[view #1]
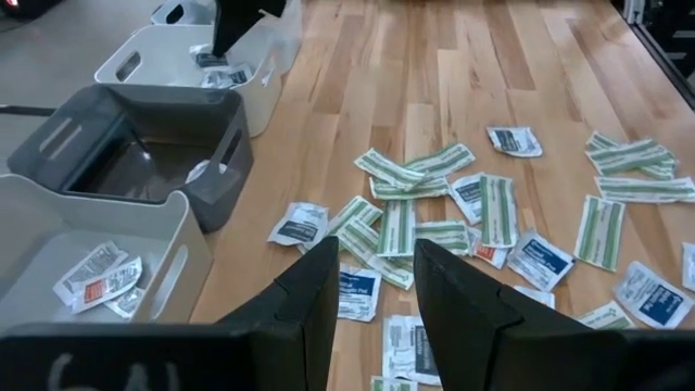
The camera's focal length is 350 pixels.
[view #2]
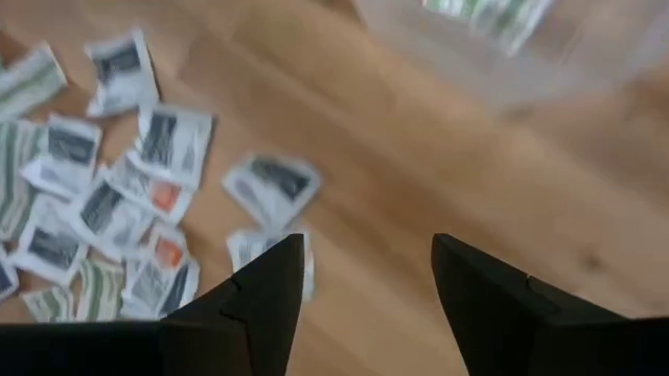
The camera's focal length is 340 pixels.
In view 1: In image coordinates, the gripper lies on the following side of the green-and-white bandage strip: left.
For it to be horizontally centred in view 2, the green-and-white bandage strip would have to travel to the right.
